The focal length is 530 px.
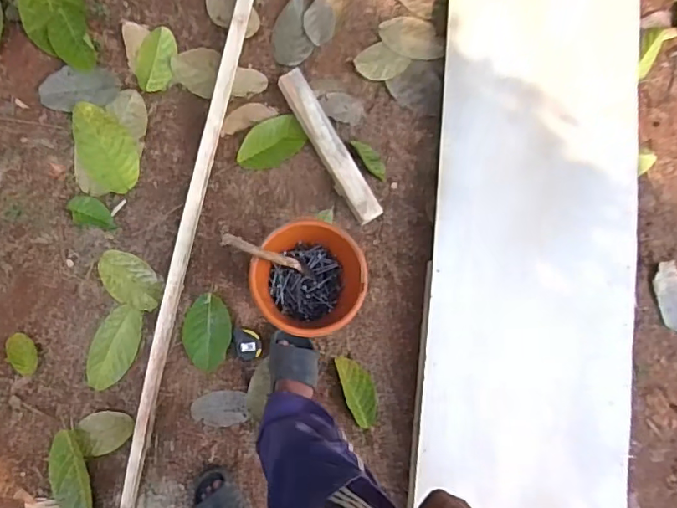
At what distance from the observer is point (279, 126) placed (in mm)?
1359

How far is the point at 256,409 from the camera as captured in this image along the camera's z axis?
1.238 m

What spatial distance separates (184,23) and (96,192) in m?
0.500

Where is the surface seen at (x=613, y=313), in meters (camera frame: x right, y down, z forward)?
(0.649, 0.147, 1.355)

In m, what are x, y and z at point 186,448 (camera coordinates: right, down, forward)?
(-0.367, 0.466, 1.211)

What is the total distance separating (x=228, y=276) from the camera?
1282mm

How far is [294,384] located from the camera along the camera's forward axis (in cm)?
121.2

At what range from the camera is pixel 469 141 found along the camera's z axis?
1.315 m

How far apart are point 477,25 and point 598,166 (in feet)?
1.490

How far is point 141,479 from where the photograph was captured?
1187 mm

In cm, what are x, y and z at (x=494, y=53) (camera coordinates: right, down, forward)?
(38.4, -50.0, 143.5)

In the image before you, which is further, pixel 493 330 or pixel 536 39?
pixel 536 39

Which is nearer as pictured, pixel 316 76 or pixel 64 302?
pixel 64 302

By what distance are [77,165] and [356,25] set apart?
31.22 inches

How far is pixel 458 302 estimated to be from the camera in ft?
4.184

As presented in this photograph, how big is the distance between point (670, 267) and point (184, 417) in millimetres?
1270

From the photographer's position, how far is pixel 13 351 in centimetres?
118.0

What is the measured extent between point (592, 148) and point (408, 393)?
0.737 metres

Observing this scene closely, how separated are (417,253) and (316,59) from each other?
1.832ft

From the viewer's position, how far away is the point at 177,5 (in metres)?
1.388

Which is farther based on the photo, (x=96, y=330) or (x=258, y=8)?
(x=258, y=8)
